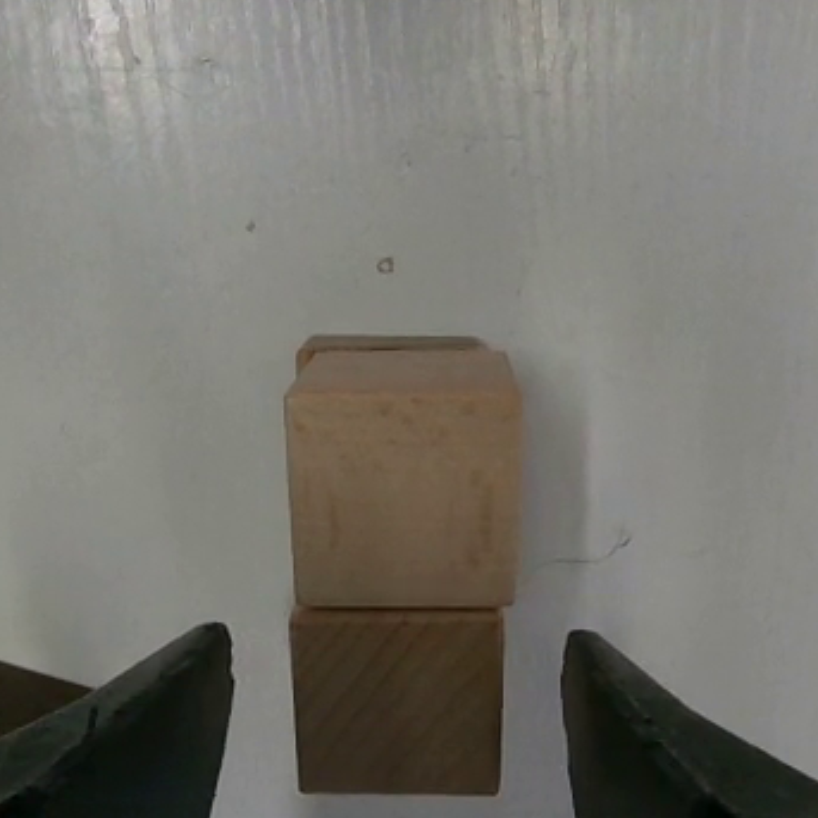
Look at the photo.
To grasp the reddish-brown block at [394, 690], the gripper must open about 0.029 m.
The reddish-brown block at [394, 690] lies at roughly 0.131 m from the camera.
